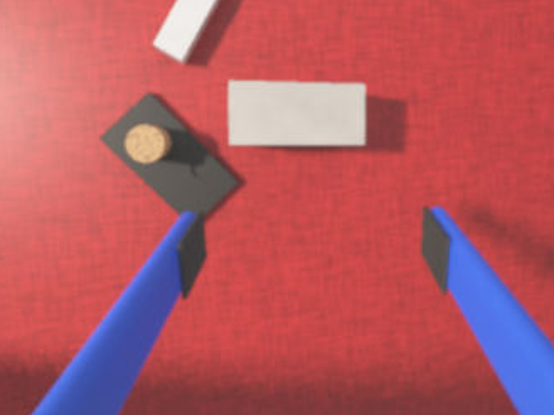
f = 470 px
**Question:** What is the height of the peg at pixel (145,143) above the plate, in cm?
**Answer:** 4 centimetres

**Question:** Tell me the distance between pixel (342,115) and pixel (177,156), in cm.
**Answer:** 14 centimetres

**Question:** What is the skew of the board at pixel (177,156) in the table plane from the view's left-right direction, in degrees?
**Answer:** 46 degrees

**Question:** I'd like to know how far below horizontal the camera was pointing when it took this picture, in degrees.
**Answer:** 79 degrees

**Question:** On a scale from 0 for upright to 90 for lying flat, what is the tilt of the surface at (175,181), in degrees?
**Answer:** 90 degrees

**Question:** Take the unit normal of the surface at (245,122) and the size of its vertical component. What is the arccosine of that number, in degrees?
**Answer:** 0 degrees

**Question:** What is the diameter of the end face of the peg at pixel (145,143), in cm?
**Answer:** 3 centimetres

